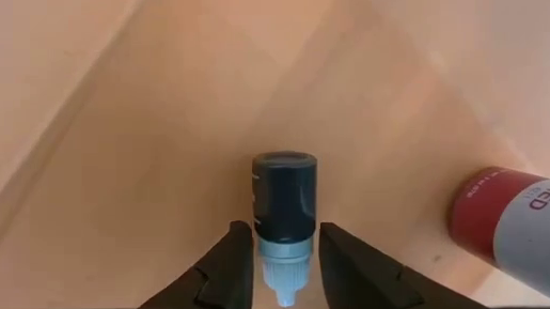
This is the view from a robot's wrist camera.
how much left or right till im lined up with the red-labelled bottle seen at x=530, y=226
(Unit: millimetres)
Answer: right: 72
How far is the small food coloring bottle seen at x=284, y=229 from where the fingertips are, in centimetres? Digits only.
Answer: 1.4
